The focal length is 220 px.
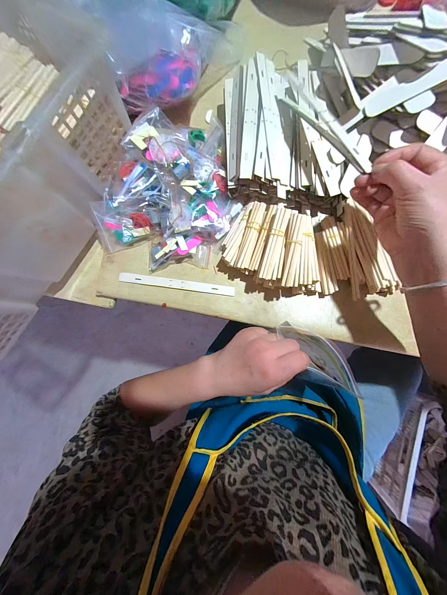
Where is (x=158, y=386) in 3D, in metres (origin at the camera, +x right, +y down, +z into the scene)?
(-0.099, 0.135, 0.328)

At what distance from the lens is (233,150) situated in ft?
1.068

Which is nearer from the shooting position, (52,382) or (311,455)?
(311,455)

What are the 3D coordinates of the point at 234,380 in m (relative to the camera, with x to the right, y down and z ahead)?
(0.014, 0.109, 0.283)

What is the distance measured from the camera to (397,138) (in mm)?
328

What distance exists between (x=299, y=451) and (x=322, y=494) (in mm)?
65

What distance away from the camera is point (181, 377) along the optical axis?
1.043ft

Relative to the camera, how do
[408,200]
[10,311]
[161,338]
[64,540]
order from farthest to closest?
[161,338]
[10,311]
[408,200]
[64,540]

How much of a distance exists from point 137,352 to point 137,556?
1.016 metres

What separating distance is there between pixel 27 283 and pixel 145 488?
1.050 ft

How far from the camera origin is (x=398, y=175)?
22.6cm

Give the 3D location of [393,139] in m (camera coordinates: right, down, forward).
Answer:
(0.261, -0.242, 0.330)

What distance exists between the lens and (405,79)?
0.293 metres

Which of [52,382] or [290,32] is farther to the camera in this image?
[52,382]

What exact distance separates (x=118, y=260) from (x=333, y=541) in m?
0.422

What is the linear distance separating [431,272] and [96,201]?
46.1 centimetres

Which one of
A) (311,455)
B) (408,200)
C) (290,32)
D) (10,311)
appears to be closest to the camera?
(408,200)

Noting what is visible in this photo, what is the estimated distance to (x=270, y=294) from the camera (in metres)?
0.356

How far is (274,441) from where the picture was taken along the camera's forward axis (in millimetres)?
281

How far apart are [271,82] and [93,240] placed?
38.9 cm

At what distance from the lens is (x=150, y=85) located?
342 millimetres

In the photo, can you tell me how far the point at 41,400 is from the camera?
109.2cm

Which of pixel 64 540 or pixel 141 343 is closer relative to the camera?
pixel 64 540
